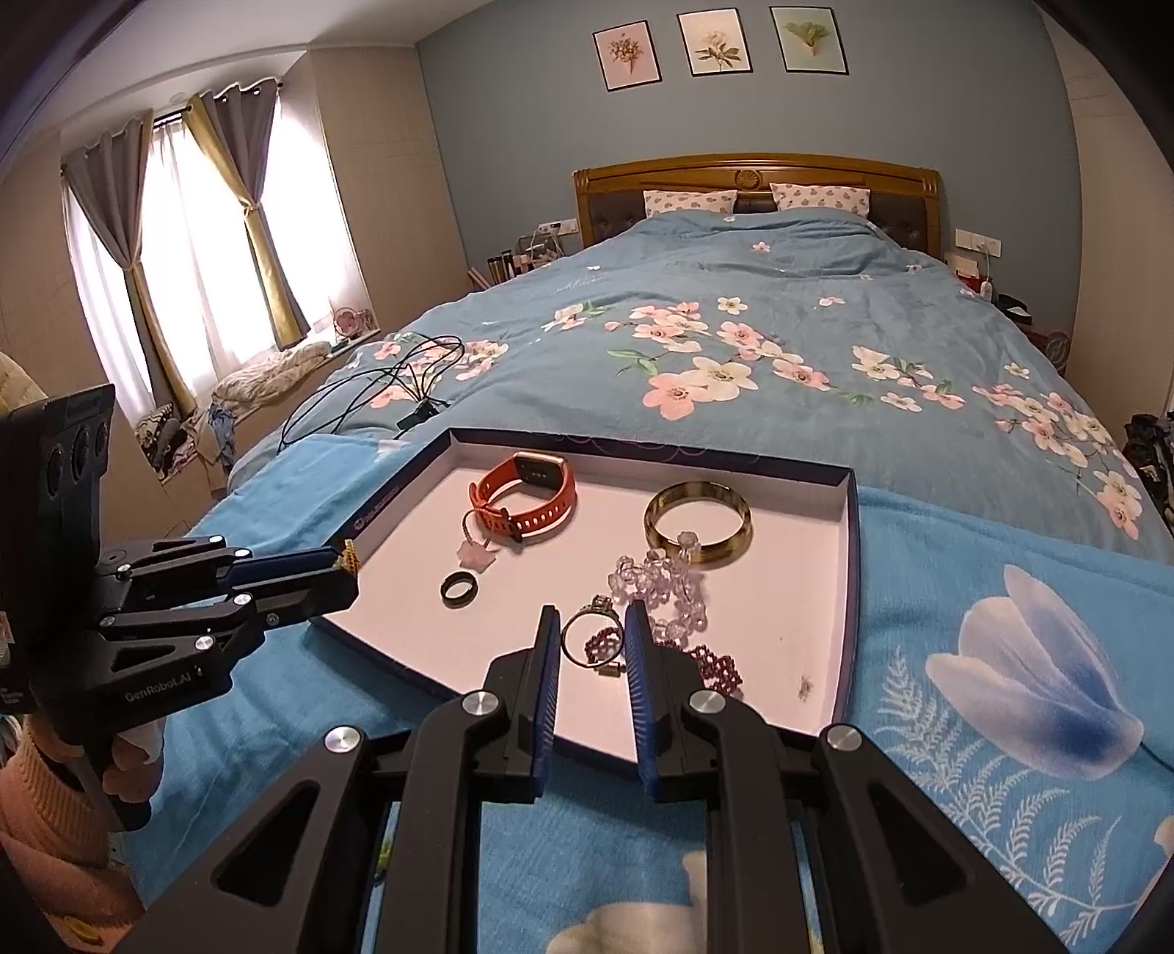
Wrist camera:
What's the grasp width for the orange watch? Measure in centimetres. 6.6
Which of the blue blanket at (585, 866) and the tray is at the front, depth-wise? blue blanket
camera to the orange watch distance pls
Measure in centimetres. 29.8
